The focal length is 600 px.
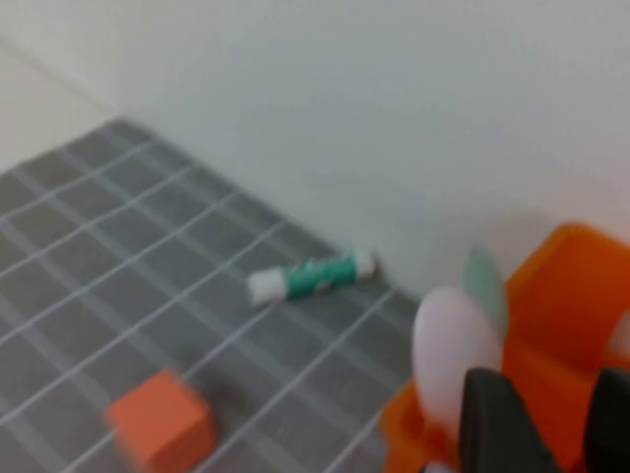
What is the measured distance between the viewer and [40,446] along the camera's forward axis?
303 millimetres

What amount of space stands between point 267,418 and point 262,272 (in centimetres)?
10.1

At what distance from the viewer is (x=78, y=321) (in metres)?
0.355

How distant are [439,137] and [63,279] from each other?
24.4 centimetres

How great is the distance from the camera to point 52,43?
1.778ft

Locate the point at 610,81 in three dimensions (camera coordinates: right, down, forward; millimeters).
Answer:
(117, -66, 236)

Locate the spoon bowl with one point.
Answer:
[453, 350]

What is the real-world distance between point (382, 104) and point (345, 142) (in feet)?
0.140

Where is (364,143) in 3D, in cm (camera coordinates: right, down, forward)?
(3.0, -6.2, 34.8)

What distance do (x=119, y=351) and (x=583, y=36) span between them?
0.915 feet

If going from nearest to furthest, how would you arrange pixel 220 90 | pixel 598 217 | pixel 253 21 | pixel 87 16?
1. pixel 598 217
2. pixel 253 21
3. pixel 220 90
4. pixel 87 16

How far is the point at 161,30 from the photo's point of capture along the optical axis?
1.378 ft

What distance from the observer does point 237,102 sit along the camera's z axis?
16.11 inches

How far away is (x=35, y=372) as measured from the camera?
0.331 m

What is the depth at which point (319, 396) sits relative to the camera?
0.326m

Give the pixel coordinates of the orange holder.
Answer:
(561, 315)

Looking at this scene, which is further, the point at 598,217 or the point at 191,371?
the point at 191,371

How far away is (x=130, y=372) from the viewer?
333 mm

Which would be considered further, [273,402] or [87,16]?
[87,16]
